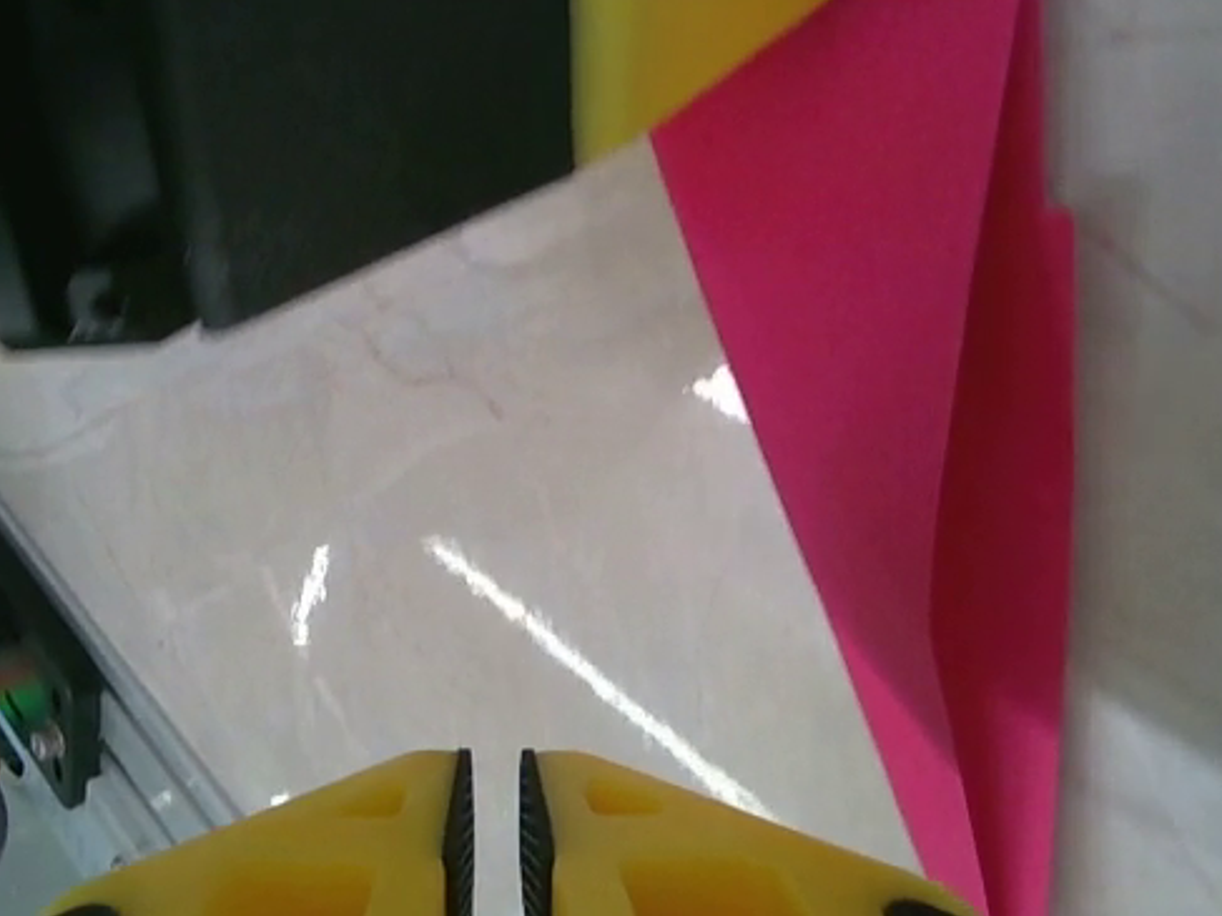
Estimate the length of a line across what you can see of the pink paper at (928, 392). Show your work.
Actual size ≈ 3.4 cm
Opposite edges: (748, 407), (1070, 381)
Size in the image = √((1070 − 748)² + (407 − 381)²) = 323 px
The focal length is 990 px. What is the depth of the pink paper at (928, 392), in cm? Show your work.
Depth = focal length × actual size / size in the image = 990 × 3.4 / 323 = 10.4 cm
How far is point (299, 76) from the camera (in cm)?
7.4
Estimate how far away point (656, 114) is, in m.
0.08
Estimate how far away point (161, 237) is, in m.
0.09
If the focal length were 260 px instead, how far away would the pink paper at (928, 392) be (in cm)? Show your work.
Depth = focal length × actual size / size in the image = 260 × 3.4 / 323 = 2.7 cm
